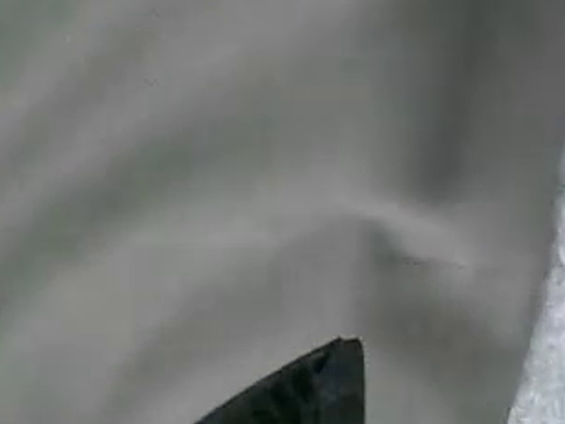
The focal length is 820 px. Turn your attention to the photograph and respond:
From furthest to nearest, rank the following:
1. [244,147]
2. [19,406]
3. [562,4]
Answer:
[19,406] → [244,147] → [562,4]

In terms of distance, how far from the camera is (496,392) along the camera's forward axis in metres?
0.189

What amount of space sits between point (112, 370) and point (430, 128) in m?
0.095

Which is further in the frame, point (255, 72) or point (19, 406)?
point (19, 406)

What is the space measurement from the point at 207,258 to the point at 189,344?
2.3 centimetres

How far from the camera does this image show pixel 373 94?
16.6 centimetres

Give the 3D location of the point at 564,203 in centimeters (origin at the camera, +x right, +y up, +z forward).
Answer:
(5.9, 0.2, 16.8)

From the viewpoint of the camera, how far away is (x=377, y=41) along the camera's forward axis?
162mm

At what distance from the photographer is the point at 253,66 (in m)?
0.168

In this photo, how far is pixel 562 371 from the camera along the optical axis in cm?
18.5

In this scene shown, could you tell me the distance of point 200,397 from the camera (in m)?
0.199

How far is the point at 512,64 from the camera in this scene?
0.159m

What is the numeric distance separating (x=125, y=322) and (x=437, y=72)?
9.2cm

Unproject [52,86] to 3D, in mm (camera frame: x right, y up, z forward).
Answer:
(-45, 25, 176)

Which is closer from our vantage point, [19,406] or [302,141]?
[302,141]

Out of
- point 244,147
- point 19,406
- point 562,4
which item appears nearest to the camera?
point 562,4

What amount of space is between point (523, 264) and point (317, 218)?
0.152 ft

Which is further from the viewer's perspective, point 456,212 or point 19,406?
point 19,406

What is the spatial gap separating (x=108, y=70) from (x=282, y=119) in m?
0.035

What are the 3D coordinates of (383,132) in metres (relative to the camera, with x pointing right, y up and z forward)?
(0.020, 0.016, 0.168)

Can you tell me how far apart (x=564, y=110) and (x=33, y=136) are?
109 mm

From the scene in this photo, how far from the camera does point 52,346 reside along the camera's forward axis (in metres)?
0.202

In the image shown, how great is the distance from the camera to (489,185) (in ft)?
0.554
